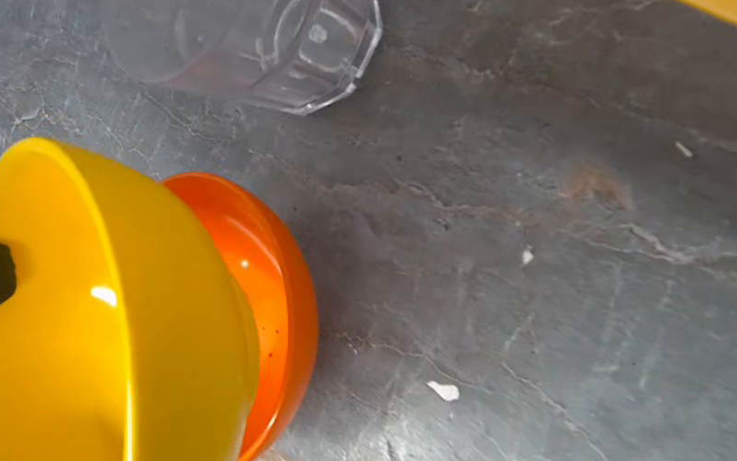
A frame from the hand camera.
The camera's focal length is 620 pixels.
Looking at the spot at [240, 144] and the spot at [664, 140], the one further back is the spot at [240, 144].
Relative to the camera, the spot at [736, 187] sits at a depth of 204mm.
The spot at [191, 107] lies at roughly 319mm from the camera.
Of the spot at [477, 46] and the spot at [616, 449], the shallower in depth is the spot at [616, 449].
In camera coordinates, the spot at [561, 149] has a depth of 227mm.
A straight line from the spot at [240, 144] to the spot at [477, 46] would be 119mm long.
